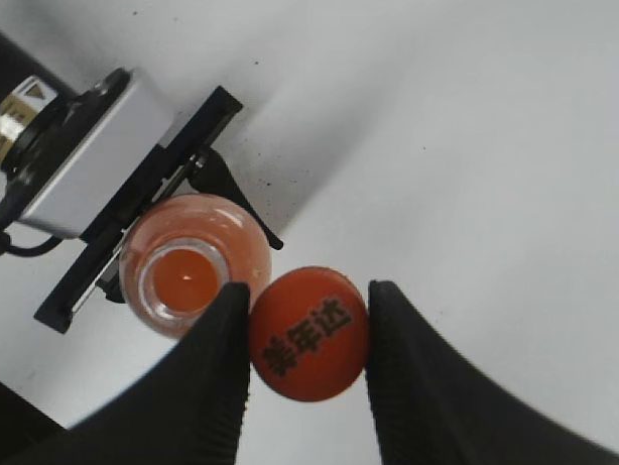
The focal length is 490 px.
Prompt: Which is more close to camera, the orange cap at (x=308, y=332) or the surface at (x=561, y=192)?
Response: the orange cap at (x=308, y=332)

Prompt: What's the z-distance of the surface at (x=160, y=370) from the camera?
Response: 8.2 centimetres

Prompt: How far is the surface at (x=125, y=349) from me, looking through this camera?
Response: 37.7 centimetres

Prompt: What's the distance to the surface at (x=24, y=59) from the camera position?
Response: 24.3 centimetres

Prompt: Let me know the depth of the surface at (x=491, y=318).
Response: 40.2 centimetres

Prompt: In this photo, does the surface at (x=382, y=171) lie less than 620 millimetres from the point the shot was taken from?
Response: yes

